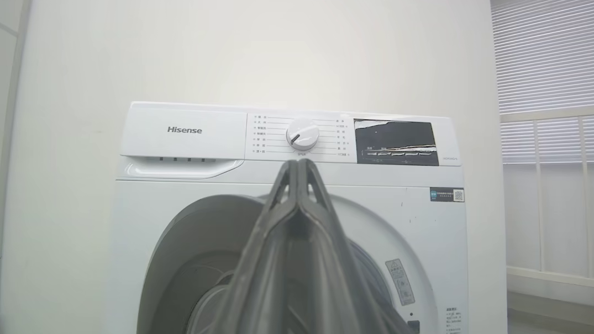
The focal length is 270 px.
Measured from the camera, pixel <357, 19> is 114.0 cm away.
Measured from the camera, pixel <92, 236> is 97.7 cm away.
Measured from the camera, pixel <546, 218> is 150.9 cm away.
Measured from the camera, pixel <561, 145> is 145.8 cm away.
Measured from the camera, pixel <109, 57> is 101.3 cm away.
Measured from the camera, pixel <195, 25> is 105.5 cm away.
